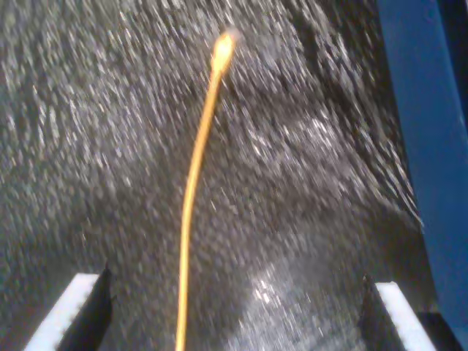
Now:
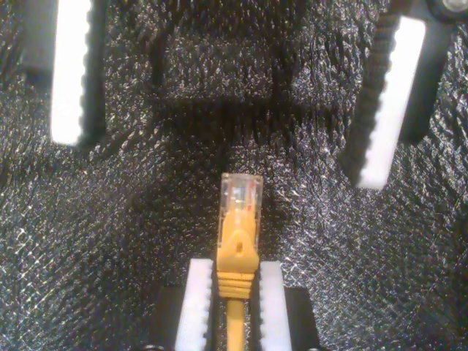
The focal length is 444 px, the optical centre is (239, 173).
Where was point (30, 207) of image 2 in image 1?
out of view
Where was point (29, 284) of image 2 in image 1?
out of view
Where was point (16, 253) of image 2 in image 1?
out of view
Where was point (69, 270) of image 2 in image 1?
out of view
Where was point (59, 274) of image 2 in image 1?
out of view
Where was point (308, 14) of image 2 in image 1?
out of view
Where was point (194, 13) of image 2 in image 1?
out of view
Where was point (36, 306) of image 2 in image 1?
out of view
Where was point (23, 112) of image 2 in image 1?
out of view
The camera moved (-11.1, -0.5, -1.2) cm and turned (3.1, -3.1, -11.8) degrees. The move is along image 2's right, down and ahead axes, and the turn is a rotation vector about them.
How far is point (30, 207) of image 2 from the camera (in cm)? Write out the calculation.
Same point in image 1: out of view, so can't triangulate
Depth by eye ≈ 37.5 cm
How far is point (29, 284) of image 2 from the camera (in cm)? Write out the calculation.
Same point in image 1: out of view, so can't triangulate
Depth by eye ≈ 36.9 cm
